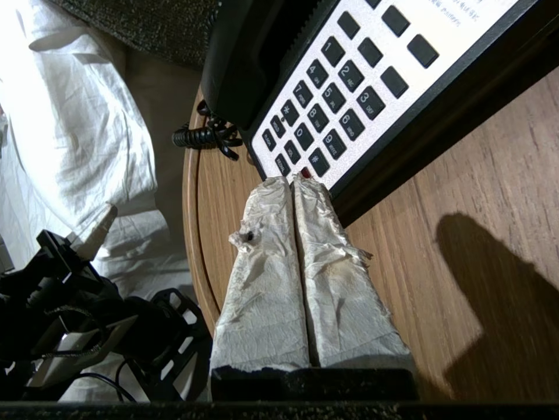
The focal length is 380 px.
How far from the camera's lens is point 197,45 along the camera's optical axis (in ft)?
1.593

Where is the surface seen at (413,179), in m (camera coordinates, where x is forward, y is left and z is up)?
(0.218, -0.076, 0.017)

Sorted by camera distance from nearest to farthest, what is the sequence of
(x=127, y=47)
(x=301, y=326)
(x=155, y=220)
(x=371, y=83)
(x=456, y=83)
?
1. (x=301, y=326)
2. (x=456, y=83)
3. (x=371, y=83)
4. (x=127, y=47)
5. (x=155, y=220)

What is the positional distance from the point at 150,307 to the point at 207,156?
30.8 centimetres

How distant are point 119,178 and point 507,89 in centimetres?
47.7

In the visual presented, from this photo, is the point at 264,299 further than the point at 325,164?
No

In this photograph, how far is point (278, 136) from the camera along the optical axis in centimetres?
24.3

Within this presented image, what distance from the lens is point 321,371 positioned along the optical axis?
66mm

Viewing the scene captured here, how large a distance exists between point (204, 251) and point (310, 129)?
0.186 m

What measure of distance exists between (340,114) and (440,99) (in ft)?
0.177

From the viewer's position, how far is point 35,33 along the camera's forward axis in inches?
14.97

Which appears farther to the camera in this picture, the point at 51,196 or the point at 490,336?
the point at 51,196

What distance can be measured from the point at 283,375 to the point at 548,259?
0.162 metres

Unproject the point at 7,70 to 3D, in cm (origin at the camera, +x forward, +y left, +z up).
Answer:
(47.9, 36.7, 18.8)

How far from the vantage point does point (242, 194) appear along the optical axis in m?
0.321

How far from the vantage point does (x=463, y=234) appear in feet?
0.654

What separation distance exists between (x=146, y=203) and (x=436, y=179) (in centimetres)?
45.6

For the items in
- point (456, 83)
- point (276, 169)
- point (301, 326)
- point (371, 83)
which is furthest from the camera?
point (276, 169)

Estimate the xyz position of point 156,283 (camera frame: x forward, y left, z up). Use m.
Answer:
(0.655, 0.220, -0.132)

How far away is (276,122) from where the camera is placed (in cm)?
24.4

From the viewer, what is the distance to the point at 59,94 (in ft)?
1.491

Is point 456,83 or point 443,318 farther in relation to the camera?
point 443,318

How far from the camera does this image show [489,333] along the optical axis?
190 millimetres
